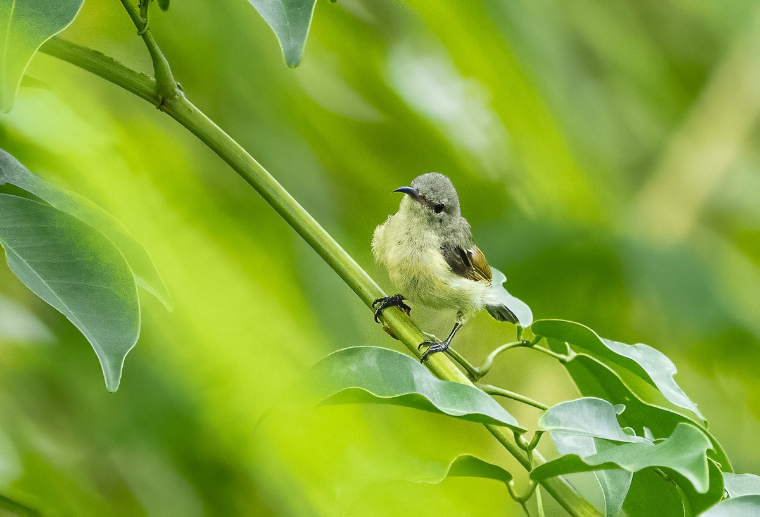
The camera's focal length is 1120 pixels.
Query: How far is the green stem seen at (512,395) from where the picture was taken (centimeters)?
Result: 38.5 cm from the camera.
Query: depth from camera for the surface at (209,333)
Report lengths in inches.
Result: 16.9 in from the camera.
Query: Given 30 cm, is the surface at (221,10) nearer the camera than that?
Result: no
